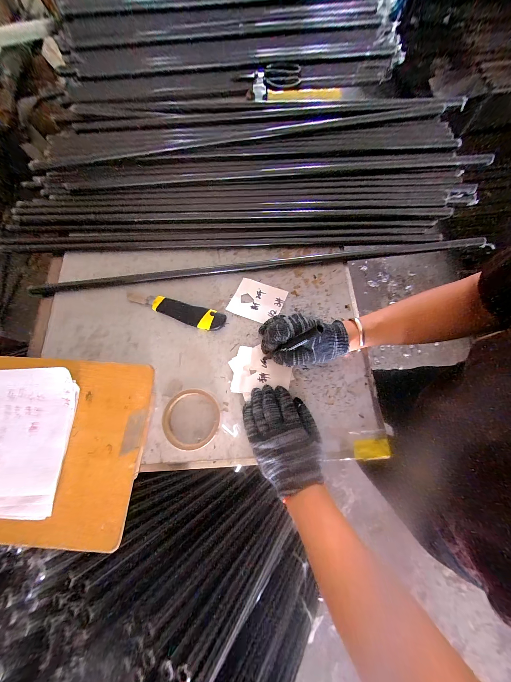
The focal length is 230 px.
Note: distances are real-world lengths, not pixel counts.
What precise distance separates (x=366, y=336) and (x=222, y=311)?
25.4 cm

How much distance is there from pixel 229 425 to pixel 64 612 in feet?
1.321

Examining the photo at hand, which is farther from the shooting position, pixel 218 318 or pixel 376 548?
pixel 376 548

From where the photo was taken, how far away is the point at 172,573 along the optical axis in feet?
1.503

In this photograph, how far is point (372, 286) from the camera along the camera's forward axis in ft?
4.390

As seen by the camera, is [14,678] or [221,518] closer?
[14,678]

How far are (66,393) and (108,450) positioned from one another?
0.281 feet

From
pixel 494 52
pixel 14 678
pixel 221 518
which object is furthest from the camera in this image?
pixel 494 52

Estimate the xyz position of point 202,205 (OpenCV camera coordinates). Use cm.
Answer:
(-10.9, -28.1, 46.7)

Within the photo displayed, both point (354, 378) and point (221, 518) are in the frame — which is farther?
point (221, 518)

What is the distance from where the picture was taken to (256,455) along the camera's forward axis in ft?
1.086

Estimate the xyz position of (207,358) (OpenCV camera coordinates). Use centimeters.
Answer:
(-8.5, 3.1, 39.9)

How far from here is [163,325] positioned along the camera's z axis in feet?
1.339

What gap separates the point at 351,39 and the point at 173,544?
4.443 ft

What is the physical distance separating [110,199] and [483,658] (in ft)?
6.278

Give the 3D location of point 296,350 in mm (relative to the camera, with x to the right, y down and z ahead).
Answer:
(61, 15, 340)

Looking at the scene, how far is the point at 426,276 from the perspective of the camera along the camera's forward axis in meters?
1.301

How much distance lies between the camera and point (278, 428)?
319mm

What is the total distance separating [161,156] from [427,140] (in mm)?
576

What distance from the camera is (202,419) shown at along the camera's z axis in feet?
1.215

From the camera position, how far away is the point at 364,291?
1.333 metres

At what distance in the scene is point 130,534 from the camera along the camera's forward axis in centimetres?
48.3

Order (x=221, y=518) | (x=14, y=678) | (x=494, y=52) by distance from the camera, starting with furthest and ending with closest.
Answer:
(x=494, y=52) > (x=221, y=518) > (x=14, y=678)
